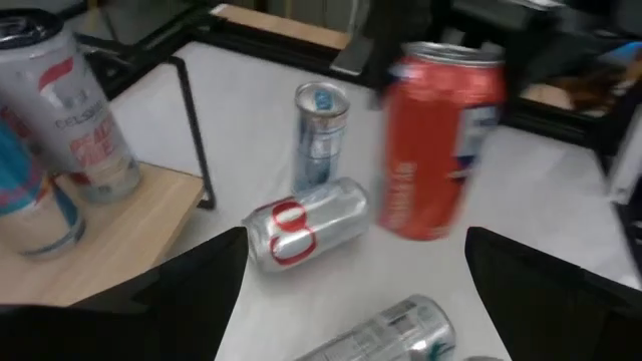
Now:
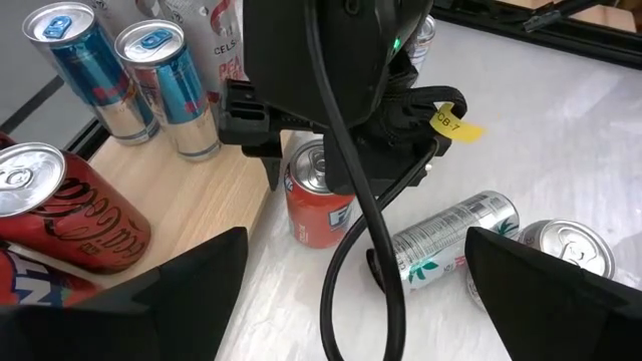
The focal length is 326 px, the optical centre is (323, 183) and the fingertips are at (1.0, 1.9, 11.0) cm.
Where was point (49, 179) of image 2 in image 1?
out of view
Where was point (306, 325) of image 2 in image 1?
out of view
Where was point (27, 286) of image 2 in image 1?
out of view
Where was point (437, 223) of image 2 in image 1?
[349, 347]
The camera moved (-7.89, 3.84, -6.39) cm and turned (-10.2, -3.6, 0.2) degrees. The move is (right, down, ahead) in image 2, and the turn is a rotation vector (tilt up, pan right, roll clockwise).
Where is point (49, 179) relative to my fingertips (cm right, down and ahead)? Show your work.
Match in image 1: out of view, so can't triangulate
Depth ≈ 20.0 cm
Right of the camera ≈ -17.1 cm
Down from the camera ≈ -0.2 cm
From the fingertips = (right, down, depth) − fingertips = (-17.1, -0.2, 20.0) − (1.0, 1.9, 11.0) = (-18.1, -2.1, 9.0) cm
Between the fingers? no
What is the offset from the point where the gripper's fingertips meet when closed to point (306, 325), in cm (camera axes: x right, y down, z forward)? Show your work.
Match in image 1: out of view, so can't triangulate
Depth ≈ 32.1 cm
Right of the camera = (x − centre x) × depth ÷ focal length = (306 − 323) × 32.1 ÷ 326 = -1.7 cm
Down from the camera = (y − centre y) × depth ÷ focal length = (325 − 183) × 32.1 ÷ 326 = 14.0 cm
From the fingertips = (right, down, depth) − fingertips = (-1.7, 14.0, 32.1) − (1.0, 1.9, 11.0) = (-2.7, 12.1, 21.1) cm
Between the fingers? no
